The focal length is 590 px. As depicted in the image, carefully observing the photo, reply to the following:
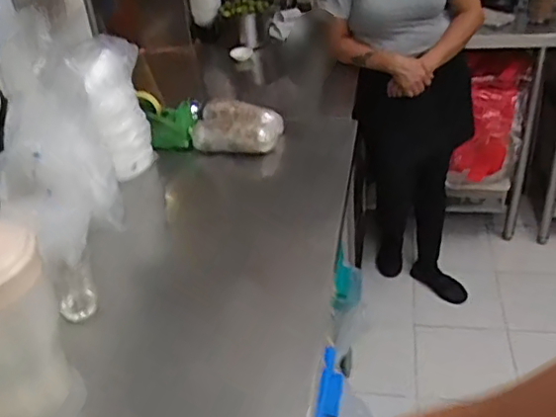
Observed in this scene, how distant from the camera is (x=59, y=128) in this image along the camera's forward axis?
1.038 meters

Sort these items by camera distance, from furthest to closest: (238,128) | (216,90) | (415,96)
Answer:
(216,90) → (415,96) → (238,128)

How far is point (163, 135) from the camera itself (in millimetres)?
1310

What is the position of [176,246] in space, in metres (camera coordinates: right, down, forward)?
(-0.226, 0.085, 1.316)

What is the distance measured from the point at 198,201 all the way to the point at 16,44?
1.620 ft

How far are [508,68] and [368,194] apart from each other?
644 mm

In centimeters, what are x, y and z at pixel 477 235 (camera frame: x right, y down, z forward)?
(76.9, 10.5, 228.1)

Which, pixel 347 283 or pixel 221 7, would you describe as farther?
pixel 221 7

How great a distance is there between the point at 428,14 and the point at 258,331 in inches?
43.33

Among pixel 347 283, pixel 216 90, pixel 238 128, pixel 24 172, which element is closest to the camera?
pixel 24 172

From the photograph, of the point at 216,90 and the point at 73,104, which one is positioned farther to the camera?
the point at 216,90

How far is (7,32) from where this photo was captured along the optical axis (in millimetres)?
1005

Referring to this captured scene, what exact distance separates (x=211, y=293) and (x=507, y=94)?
4.187 feet

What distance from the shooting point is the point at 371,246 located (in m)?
2.128

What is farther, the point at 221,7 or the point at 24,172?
the point at 221,7

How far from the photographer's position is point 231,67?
1843 millimetres

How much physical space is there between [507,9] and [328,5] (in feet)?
2.842

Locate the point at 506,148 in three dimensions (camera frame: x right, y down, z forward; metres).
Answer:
(0.774, -0.203, 2.008)

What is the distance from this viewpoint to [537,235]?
7.707 feet

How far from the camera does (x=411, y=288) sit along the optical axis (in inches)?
84.75

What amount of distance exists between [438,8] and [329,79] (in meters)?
0.634

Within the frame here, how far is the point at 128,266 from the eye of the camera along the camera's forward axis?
4.313 feet

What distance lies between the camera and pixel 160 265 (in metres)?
1.321
